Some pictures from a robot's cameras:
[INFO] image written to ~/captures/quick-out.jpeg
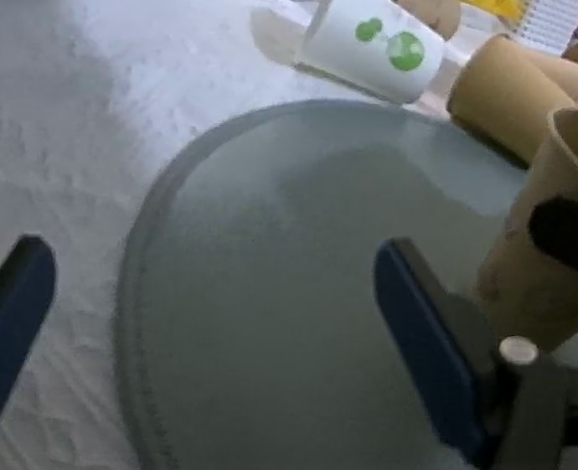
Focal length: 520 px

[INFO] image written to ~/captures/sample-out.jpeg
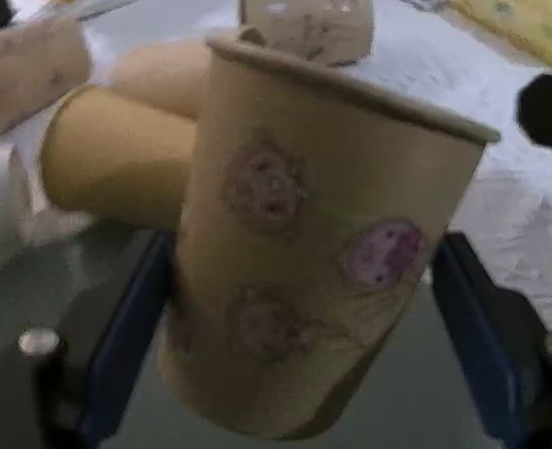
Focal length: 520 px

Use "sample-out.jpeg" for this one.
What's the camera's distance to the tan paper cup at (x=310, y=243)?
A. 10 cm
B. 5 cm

A

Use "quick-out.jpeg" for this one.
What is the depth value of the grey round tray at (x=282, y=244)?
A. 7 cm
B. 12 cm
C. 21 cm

C

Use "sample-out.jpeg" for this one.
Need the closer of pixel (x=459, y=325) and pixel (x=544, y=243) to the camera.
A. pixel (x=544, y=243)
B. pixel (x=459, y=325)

B

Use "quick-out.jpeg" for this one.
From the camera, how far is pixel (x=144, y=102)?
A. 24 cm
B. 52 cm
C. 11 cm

A

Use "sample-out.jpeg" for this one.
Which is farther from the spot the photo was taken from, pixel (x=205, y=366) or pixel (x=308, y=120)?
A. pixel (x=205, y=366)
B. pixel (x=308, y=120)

A

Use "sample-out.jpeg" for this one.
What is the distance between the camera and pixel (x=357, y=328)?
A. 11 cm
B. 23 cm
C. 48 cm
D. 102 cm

A

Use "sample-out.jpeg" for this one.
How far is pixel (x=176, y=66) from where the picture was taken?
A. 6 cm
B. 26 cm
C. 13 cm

B

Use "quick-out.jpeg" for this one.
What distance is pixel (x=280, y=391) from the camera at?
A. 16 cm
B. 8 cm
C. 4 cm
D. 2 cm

A

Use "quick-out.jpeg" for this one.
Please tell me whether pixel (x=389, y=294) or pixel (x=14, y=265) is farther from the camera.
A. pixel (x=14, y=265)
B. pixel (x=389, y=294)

B

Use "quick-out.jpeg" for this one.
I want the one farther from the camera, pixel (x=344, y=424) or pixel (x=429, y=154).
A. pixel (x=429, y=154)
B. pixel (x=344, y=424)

A

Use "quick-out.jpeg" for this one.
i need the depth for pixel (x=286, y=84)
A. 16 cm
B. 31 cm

B

